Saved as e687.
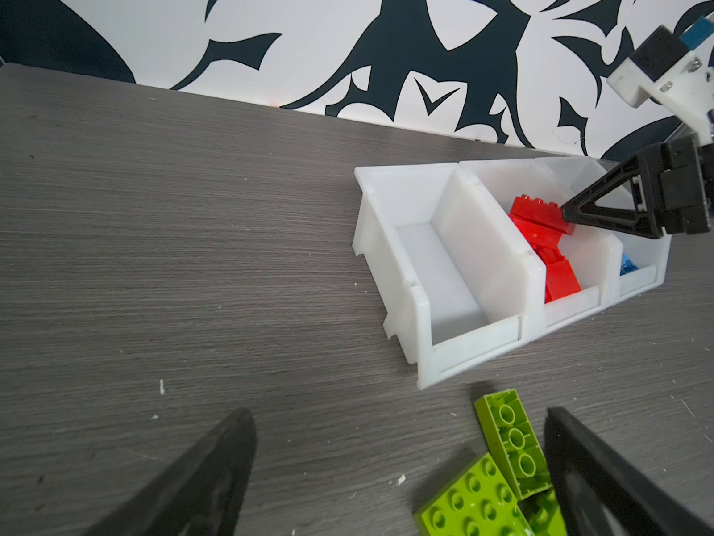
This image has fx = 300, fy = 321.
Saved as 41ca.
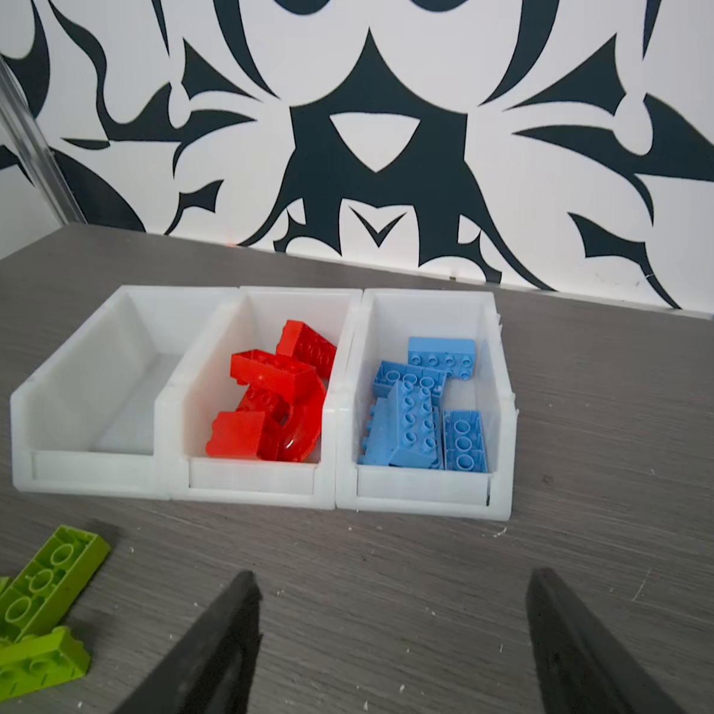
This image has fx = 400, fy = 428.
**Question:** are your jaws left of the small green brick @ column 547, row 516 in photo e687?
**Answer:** yes

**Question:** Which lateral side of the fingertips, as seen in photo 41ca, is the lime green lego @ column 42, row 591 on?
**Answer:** left

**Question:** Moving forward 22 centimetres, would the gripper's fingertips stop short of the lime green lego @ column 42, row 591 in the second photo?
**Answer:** no

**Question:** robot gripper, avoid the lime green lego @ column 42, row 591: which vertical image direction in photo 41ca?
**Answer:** up

